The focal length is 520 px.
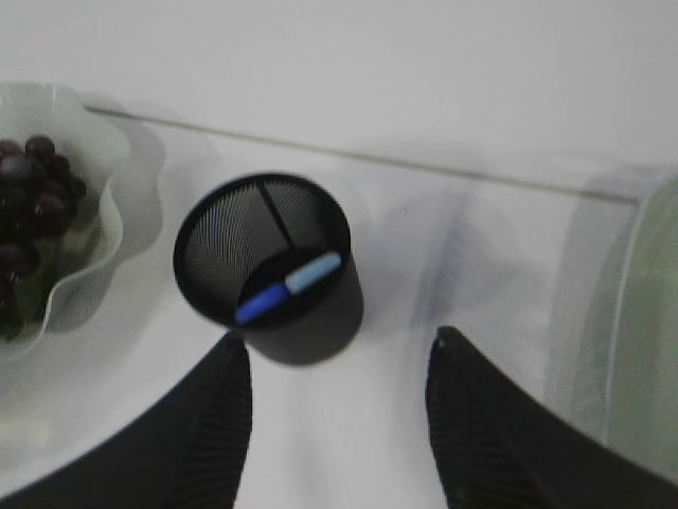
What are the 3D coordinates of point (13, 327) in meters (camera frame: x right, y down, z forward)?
(-0.198, 0.056, 0.316)

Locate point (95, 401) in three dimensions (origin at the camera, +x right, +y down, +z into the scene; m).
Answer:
(-0.151, 0.103, 0.323)

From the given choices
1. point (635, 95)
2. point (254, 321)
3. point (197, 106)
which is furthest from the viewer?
point (197, 106)

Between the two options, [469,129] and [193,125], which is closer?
[469,129]

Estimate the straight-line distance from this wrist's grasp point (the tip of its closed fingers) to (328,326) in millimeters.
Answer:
136

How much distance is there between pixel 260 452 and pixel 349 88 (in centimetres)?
26.3

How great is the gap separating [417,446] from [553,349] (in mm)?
96

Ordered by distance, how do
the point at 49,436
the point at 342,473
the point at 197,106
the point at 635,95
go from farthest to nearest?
the point at 197,106 > the point at 635,95 > the point at 49,436 > the point at 342,473

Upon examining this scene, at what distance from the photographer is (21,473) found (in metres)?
0.312

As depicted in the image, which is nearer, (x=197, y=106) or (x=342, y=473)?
(x=342, y=473)

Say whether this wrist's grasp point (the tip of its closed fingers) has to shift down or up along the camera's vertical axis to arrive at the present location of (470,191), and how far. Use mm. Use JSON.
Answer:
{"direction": "up", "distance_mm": 54}

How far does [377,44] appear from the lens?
1.368 feet

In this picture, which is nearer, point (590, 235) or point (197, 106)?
point (590, 235)

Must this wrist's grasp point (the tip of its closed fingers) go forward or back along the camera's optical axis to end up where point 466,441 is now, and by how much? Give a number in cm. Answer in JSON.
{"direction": "back", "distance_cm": 2.9}

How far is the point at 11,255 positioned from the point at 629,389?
14.39 inches

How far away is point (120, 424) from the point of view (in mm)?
316

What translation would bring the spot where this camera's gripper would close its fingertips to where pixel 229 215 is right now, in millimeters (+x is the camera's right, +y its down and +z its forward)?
(-56, -35, 145)

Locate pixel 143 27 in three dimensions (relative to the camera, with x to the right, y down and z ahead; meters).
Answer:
(-0.172, -0.180, 0.457)

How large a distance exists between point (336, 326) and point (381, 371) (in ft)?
0.196

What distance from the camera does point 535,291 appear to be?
1.042ft

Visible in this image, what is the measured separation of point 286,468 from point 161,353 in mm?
106

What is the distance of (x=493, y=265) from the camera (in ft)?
1.075

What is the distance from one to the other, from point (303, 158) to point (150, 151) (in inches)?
4.71

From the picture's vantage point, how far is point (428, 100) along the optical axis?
1.270 feet

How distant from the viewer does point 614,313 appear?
0.302 metres

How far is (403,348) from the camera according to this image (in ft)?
1.025

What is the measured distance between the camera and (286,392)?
310 millimetres
